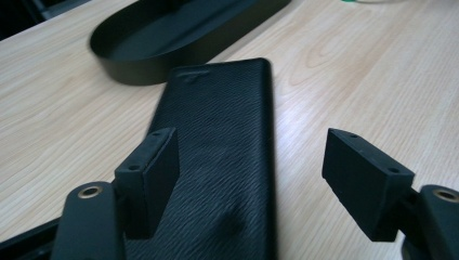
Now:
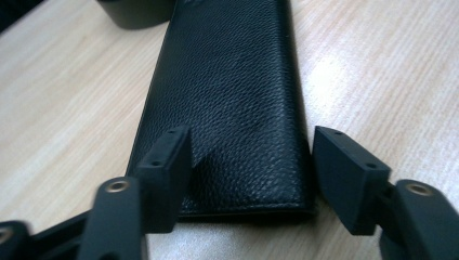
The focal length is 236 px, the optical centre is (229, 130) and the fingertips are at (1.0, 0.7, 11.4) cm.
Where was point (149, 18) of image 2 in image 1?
[143, 79]
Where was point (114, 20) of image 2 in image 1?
[107, 71]
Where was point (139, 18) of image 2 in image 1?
[132, 77]
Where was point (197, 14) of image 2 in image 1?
[191, 91]
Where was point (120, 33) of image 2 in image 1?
[110, 83]
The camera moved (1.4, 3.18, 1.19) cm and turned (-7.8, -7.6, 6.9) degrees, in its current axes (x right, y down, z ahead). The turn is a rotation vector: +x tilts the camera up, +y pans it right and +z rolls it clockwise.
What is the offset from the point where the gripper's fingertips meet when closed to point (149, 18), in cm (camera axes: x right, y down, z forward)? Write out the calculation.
Same point in image 1: (143, 79)
Lens distortion: small
Without the rotation = (143, 79) rotated by (7.8, 7.6, -6.9) degrees = (167, 56)
Parallax in y = 56 − 18 = 38 px
Pixels from centre = 56 − 130 = -74 px
Depth = (focal length × move down − pixels from centre × move ahead) / parallax = (236 × 3.18 − (-74) × 1.19) / 38 = (750.48 − (-88.06)) / 38 = 838.54 / 38 = 22.1 cm
Right of the camera = (x − centre x) × depth / focal length = (149 − 229) × 22.1 / 236 = -7.5 cm
Down from the camera = (y − centre y) × depth / focal length = (18 − 130) × 22.1 / 236 = -10.5 cm
Offset = (right, down, depth) − fingertips = (-7.5, -10.5, 22.1) − (1.0, 0.7, 11.4) = (-8.5, -11.2, 10.7) cm
Between the fingers? no
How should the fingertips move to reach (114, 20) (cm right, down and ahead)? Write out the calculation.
Same point in image 1: (107, 71)
Lens distortion: small
Without the rotation = (107, 71) rotated by (7.8, 7.6, -6.9) degrees = (133, 53)
Parallax in y = 53 − 20 = 33 px
Pixels from centre = 53 − 130 = -77 px
Depth = (focal length × move down − pixels from centre × move ahead) / parallax = (236 × 3.18 − (-77) × 1.19) / 33 = (750.48 − (-91.63)) / 33 = 842.11 / 33 = 25.5 cm
Right of the camera ≈ -12.6 cm
Down from the camera ≈ -12.0 cm
Offset = (right, down, depth) − fingertips = (-12.6, -12.0, 25.5) − (1.0, 0.7, 11.4) = (-13.6, -12.7, 14.1) cm
Between the fingers? no
